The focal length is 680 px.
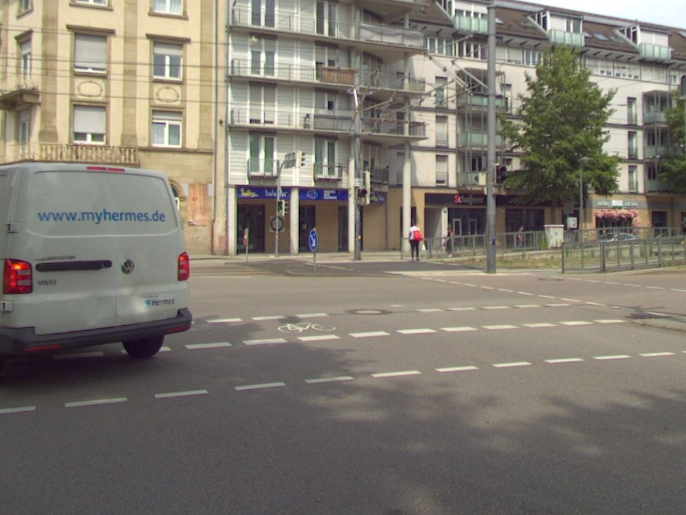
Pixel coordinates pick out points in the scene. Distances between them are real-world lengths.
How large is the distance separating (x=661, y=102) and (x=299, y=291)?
50441 millimetres

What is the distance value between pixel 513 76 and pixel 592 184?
12.0m

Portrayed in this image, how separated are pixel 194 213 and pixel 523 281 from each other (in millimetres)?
14677

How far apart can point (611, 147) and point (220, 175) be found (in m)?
33.3

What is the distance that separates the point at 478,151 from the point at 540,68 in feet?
29.0

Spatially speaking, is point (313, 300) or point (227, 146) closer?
point (313, 300)

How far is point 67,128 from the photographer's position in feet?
114

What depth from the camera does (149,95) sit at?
118 ft

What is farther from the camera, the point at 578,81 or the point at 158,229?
the point at 578,81

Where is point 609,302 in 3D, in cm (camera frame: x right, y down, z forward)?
(559, 90, 1428)

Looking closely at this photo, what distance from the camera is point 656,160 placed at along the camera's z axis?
54318mm

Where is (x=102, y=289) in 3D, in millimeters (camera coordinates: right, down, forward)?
(-2044, 262, 5877)

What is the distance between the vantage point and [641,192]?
5555cm

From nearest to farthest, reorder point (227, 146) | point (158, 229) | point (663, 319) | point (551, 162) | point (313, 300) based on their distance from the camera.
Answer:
point (158, 229)
point (663, 319)
point (313, 300)
point (227, 146)
point (551, 162)

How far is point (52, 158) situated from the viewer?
3407 centimetres

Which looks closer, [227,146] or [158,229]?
[158,229]

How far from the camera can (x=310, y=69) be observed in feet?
131

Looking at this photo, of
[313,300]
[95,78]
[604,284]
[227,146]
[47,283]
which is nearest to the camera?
[47,283]

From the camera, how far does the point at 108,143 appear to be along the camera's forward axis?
35356mm

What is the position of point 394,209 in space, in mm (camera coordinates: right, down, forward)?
(3525, -3230, 46477)

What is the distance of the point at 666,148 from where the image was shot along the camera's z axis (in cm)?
5656

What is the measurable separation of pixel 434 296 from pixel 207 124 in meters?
25.3

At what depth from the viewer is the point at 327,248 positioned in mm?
44647
